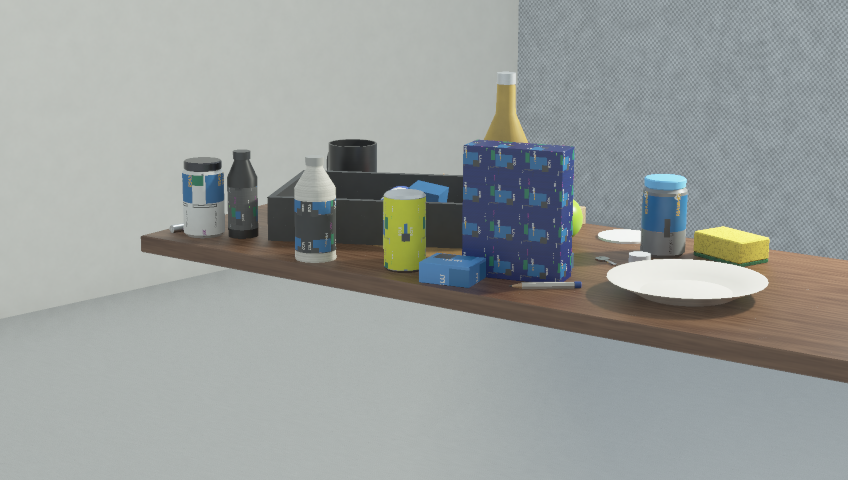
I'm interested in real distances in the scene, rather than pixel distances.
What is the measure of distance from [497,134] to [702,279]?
389mm

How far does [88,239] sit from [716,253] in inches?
127.69

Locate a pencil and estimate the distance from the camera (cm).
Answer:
(547,285), 230.9 cm

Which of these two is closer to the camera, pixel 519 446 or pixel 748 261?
pixel 748 261

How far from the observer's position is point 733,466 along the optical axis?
12.564ft

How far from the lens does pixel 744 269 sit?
2340 mm

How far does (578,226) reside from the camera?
260.2 centimetres

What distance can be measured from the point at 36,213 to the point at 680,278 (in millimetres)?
3241

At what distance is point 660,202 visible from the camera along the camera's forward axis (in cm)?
248.0

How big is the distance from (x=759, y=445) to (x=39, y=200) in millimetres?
2518

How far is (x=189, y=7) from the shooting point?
17.855ft

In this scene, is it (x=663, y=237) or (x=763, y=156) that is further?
(x=763, y=156)

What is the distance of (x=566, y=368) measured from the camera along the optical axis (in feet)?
15.086

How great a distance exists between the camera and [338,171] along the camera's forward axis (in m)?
2.833

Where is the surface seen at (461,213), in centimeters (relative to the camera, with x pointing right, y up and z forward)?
(6.2, 4.4, 255.0)

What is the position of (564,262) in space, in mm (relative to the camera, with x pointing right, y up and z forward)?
(213, -34, 2346)

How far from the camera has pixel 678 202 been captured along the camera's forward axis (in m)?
2.483

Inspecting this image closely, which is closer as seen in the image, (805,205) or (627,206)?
(805,205)

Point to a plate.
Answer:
(687, 281)
